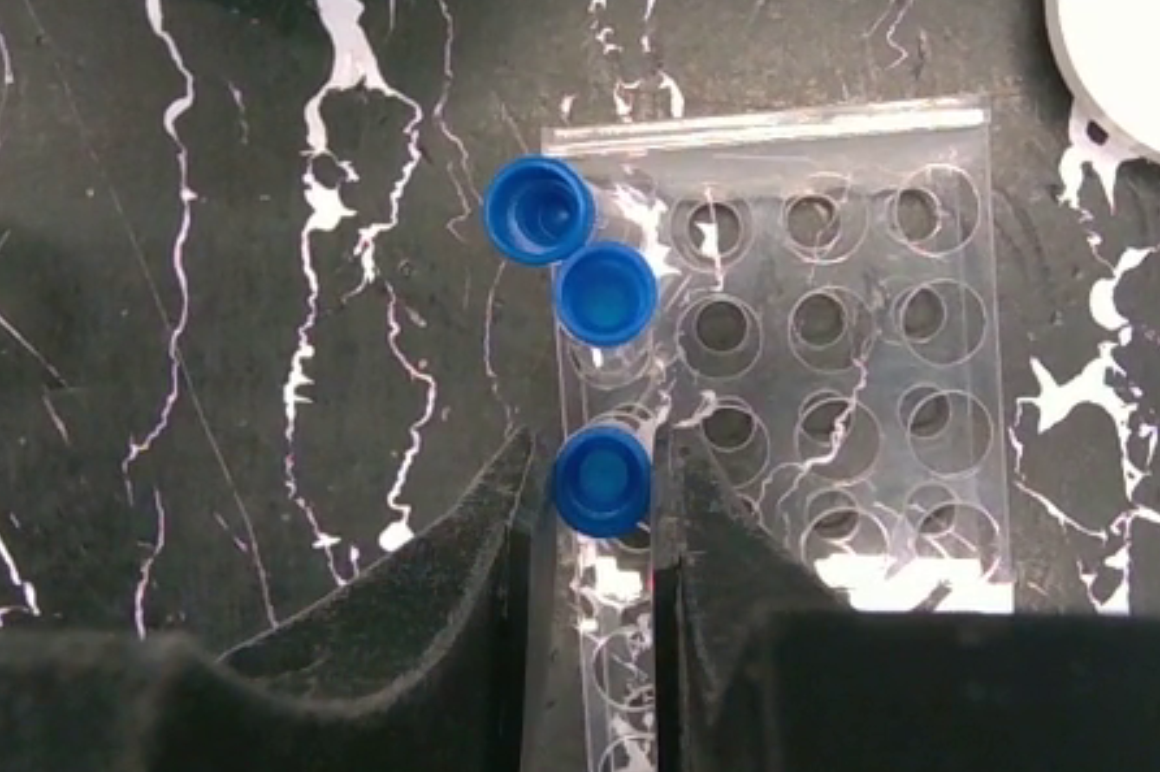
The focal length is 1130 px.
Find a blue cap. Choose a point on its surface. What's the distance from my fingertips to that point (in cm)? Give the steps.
Where the fingertips would meet: pixel (603, 454), depth ≈ 14.9 cm
Blue cap: pixel (542, 211), depth ≈ 14.0 cm
Ahead = object depth - fingertip depth = 14.0 - 14.9 = -0.9 cm
Right of the fingertips ≈ -0.7 cm
Down from the fingertips ≈ -3.1 cm
Straight-line distance = √(ahead² + right² + down²) = √((-0.9)² + (-0.7)² + (-3.1)²) = 3.3 cm
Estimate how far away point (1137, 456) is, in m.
0.222
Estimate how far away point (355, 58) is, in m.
0.226
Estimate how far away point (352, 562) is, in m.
0.232
